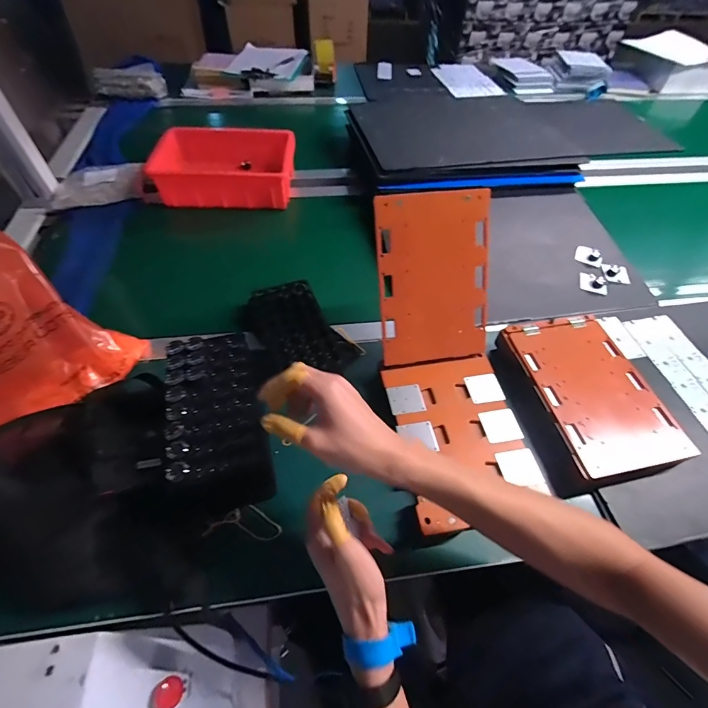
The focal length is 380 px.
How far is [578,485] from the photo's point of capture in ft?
1.546

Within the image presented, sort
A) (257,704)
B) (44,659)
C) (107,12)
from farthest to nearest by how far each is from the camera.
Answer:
(107,12) > (257,704) > (44,659)

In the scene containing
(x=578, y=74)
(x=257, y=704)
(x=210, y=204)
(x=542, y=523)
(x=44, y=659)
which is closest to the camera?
(x=542, y=523)

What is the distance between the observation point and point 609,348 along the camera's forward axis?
22.94 inches

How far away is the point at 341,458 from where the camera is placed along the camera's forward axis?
0.338 meters

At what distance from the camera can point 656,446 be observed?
487 mm

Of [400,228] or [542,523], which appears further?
[400,228]

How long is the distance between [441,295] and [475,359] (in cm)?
11.9

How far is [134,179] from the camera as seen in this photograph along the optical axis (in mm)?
838

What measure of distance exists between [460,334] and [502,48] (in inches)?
87.21

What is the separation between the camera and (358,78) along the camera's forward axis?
4.323 feet

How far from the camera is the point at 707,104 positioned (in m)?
1.184

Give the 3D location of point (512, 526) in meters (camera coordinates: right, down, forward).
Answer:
(0.143, 0.155, 0.338)

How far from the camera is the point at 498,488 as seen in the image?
0.365 m

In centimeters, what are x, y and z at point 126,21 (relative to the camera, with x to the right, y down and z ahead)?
(-110.5, -161.4, 182.2)

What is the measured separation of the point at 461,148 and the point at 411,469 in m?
1.055

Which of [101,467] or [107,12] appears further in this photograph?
[107,12]

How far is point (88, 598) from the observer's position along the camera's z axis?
40.1 centimetres

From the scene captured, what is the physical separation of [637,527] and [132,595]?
594mm

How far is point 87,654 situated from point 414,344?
0.523 metres

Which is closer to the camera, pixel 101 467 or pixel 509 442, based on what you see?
pixel 101 467

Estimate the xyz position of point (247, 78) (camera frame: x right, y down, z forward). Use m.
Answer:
(-0.315, -0.814, 1.109)

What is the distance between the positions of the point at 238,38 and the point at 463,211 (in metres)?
2.225
